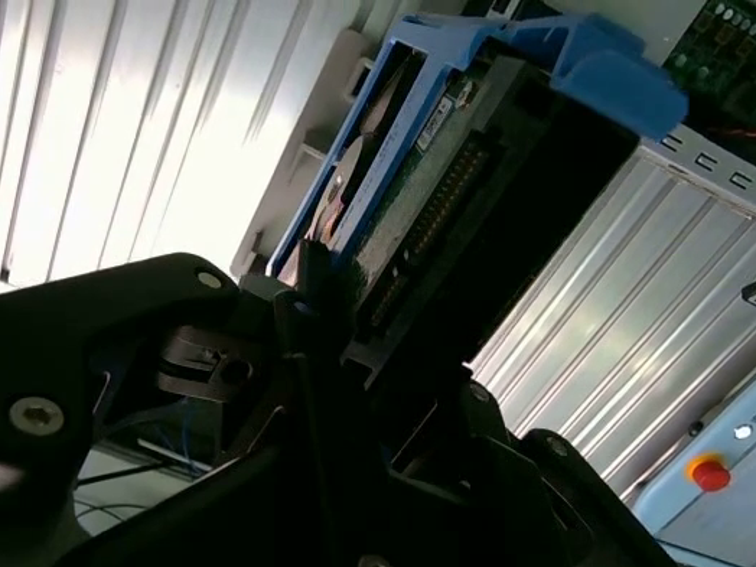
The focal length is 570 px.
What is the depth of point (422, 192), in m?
0.116
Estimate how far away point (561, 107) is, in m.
0.098
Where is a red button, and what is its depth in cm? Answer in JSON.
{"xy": [710, 471], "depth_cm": 53.2}
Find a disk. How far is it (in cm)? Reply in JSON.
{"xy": [436, 195], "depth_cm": 11.1}
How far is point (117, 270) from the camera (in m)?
0.103
